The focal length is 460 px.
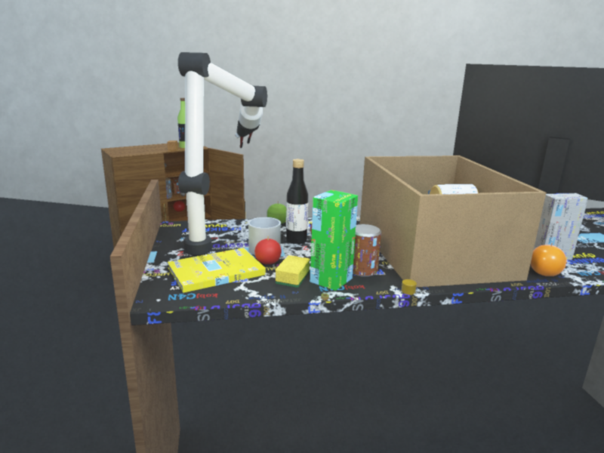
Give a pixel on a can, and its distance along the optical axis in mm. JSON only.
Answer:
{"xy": [366, 250], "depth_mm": 1066}

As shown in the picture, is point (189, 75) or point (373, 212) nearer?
point (189, 75)

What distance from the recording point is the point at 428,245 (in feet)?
3.346

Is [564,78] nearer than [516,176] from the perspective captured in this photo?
Yes

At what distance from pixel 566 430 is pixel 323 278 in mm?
1390

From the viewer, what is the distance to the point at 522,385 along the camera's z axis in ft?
6.577

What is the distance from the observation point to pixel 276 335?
7.580 ft

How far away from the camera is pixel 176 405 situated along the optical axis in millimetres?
1630

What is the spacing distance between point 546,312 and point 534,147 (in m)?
1.522

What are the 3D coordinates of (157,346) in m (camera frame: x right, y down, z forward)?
(-0.397, 0.329, 1.253)

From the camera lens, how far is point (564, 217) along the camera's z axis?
1171mm

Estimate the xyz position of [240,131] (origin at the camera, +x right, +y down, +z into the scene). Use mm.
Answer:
(-186, -287, 1381)

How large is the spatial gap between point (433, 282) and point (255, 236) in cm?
45.4

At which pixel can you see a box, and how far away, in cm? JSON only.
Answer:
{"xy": [561, 222], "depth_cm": 117.5}

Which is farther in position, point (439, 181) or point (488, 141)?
point (488, 141)

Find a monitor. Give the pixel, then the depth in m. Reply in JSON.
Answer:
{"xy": [535, 125], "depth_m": 1.411}

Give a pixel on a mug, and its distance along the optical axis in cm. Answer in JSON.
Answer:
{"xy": [263, 232], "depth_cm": 116.8}

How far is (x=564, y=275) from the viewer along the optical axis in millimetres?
1129

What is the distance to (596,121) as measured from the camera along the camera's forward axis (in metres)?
1.331

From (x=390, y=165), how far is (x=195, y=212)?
58.9cm

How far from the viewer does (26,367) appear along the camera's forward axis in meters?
2.031
